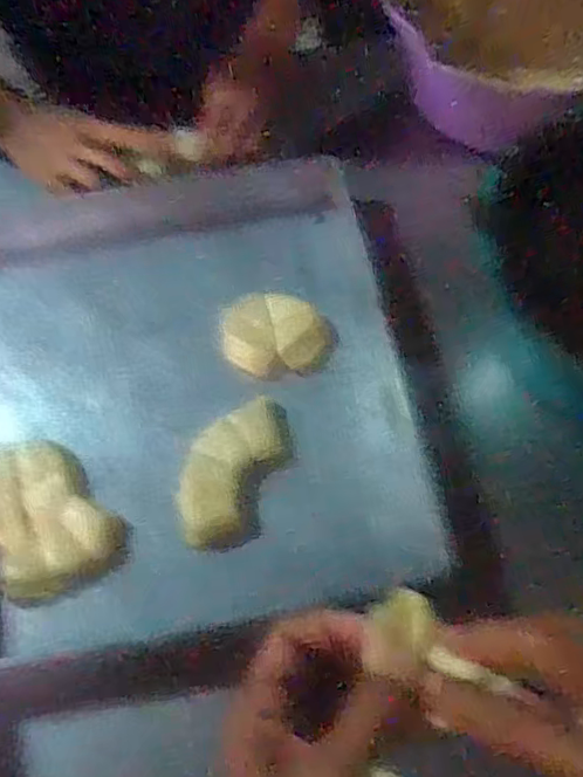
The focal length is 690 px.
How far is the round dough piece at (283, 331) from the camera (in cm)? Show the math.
Endpoints: (218, 336), (334, 336)
Actual span ~ 10.5 cm
Span in pixels = 334 - 218 = 116 px
Depth = focal length * actual span / span in pixels = 690 * 10.5 / 116 = 62.5 cm
